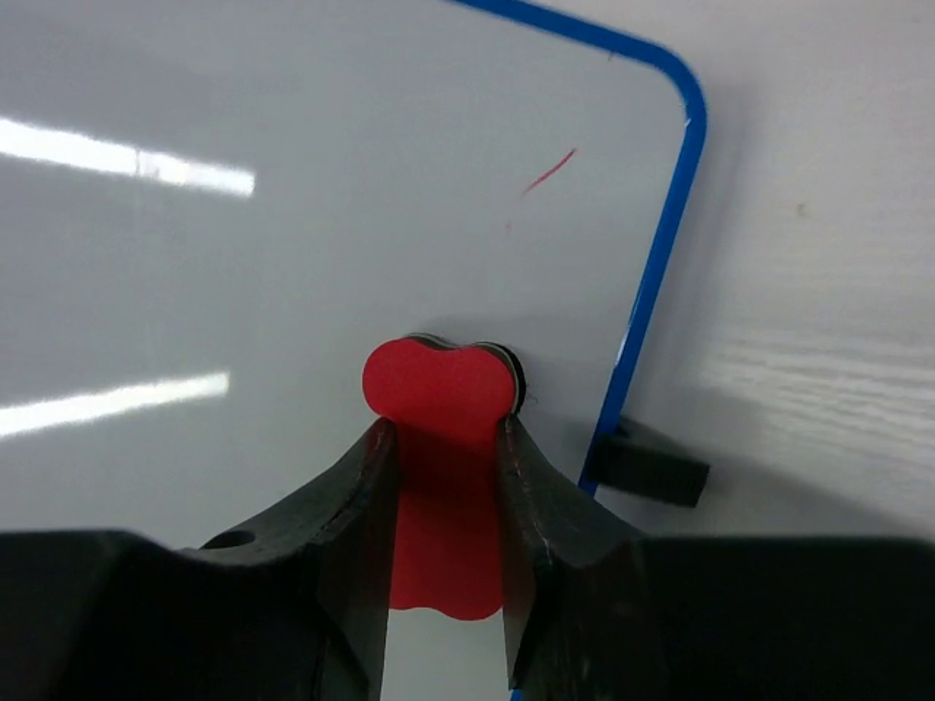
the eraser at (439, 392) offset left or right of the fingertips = Left by 0.2 cm.
